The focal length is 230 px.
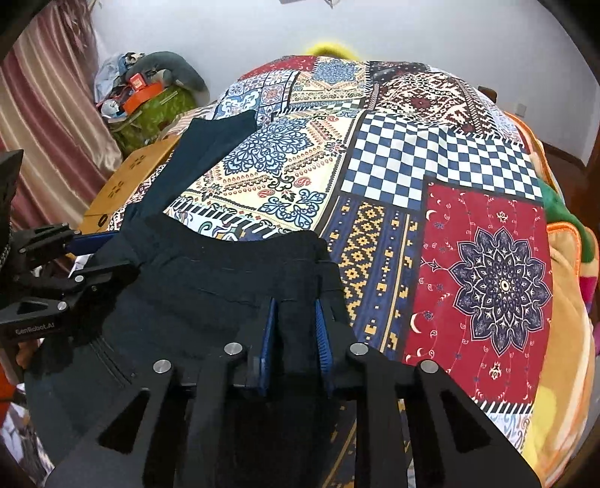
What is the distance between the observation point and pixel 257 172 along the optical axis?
24.8cm

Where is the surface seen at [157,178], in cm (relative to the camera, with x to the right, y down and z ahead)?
(-28.3, -14.9, 41.1)

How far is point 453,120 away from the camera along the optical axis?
23.0 centimetres

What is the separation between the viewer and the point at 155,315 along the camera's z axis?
0.136 meters

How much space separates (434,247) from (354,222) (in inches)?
3.07

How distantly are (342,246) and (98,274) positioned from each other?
19.2 centimetres

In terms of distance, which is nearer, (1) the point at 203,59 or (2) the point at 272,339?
(2) the point at 272,339

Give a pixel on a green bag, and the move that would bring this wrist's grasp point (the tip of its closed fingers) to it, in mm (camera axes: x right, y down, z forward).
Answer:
(151, 104), offset (-875, -933, 895)

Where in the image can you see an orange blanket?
(570,263)

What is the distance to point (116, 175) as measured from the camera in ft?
2.170

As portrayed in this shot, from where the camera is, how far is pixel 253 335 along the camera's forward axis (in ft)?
0.280

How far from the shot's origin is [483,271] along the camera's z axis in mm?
152

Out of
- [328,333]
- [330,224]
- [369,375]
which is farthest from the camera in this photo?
[330,224]

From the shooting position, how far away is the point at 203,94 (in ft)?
4.341

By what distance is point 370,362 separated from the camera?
6.8cm

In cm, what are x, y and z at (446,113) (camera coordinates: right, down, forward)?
(22.5, -19.8, 23.9)

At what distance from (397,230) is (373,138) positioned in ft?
0.392

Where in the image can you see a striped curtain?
(45, 112)

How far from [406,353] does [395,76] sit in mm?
507

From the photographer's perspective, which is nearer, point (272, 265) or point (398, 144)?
point (272, 265)
